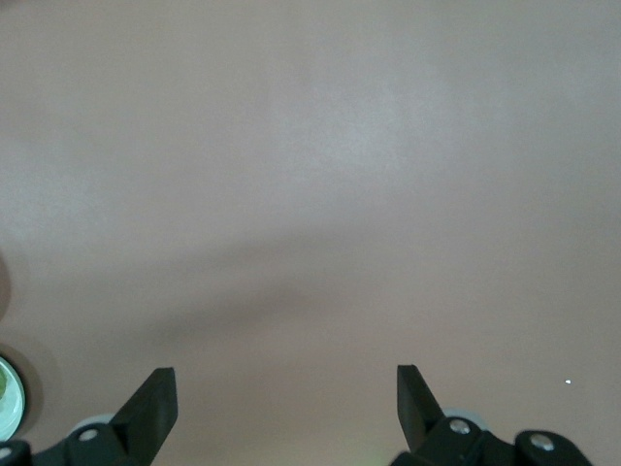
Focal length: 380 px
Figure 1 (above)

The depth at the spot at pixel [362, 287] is 62.8 cm.
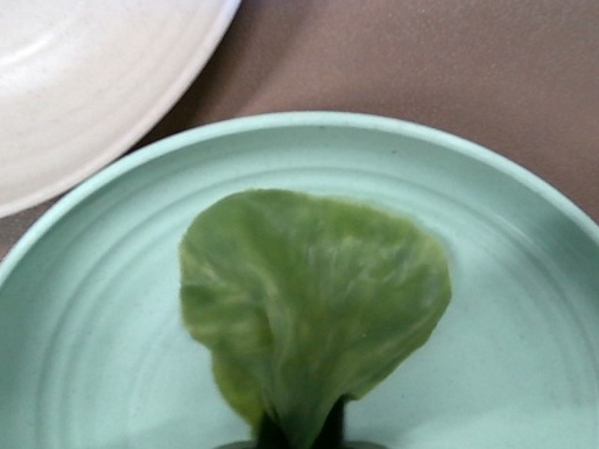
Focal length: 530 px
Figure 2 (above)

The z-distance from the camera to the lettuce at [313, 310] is 13.5 cm.
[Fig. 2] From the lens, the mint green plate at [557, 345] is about 14.4 cm away.
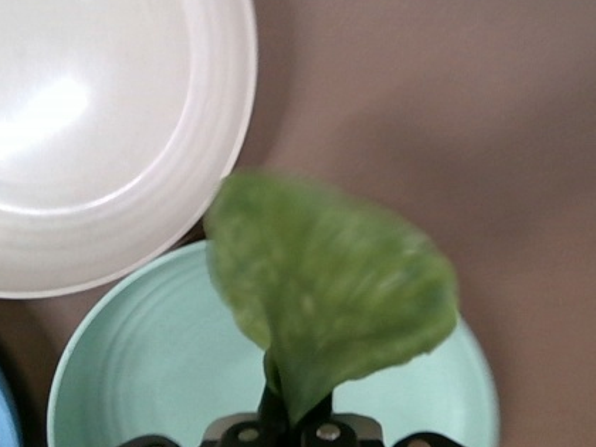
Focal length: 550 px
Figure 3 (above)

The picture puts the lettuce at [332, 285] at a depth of 13.3 cm.
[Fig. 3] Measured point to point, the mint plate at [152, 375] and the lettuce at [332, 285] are 14.7 cm apart.
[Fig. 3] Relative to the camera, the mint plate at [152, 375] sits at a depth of 25.0 cm.
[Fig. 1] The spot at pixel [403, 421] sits 14.1 cm from the camera.
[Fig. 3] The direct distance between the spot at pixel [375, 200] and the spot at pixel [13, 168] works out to 14.8 cm.
